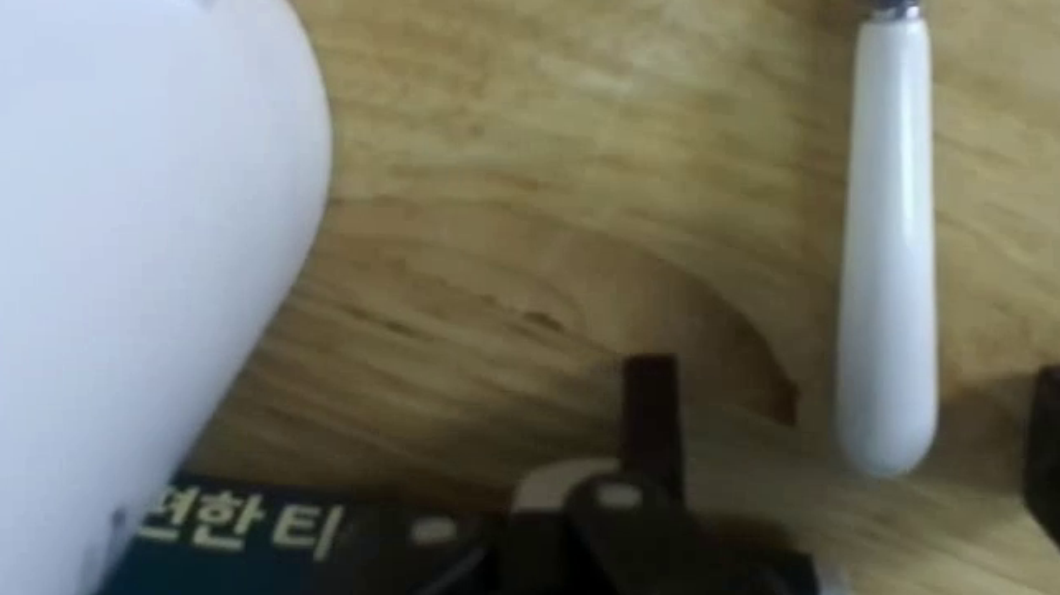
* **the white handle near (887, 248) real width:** 0.4 inches
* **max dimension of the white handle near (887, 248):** 2.4 inches
